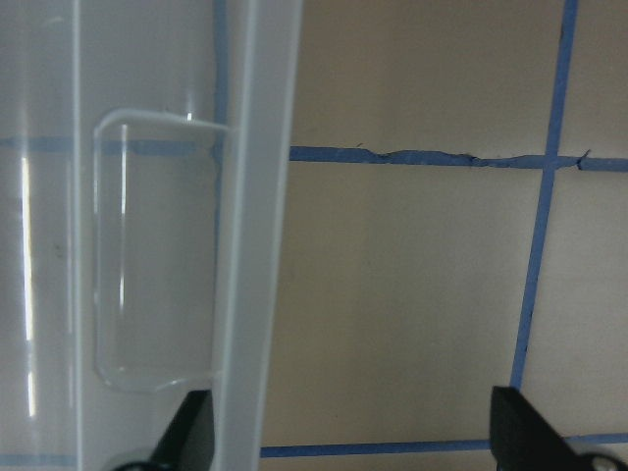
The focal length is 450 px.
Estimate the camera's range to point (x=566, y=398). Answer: 39.3cm.
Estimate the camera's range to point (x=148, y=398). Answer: 35.5cm.
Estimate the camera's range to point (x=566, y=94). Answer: 33.7cm.
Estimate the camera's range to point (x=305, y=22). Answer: 30.9cm.
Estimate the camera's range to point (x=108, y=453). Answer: 36.1cm.
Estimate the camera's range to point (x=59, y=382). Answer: 34.5cm.
